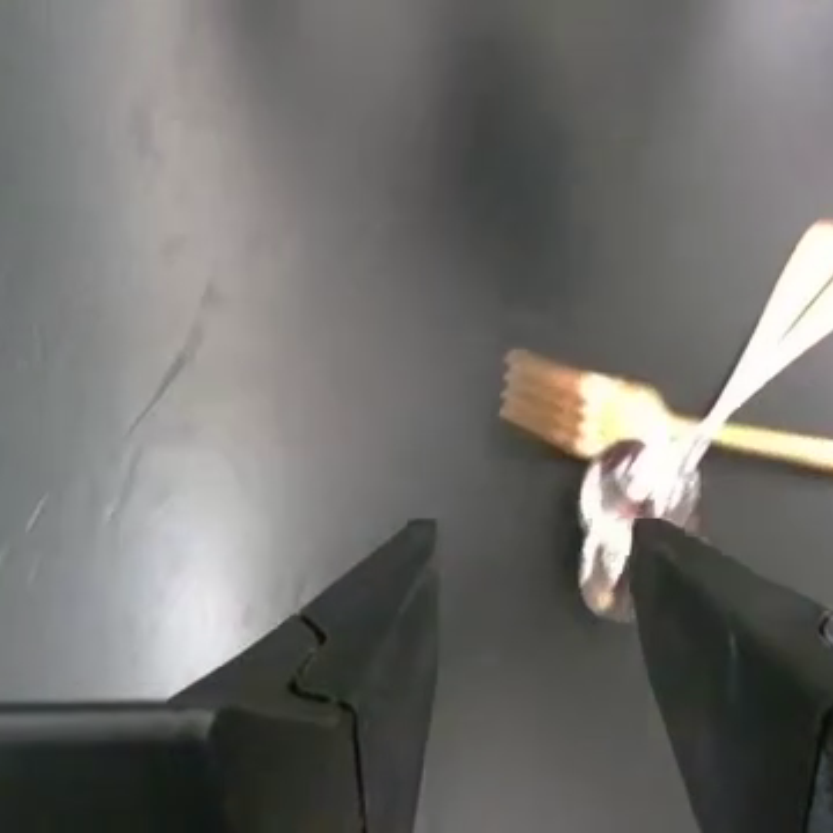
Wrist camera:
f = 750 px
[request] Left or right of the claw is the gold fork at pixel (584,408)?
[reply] right
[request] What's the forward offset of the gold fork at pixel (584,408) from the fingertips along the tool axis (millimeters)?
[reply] 147 mm
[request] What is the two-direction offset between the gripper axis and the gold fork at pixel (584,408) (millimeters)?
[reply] 28 mm right, 27 mm down
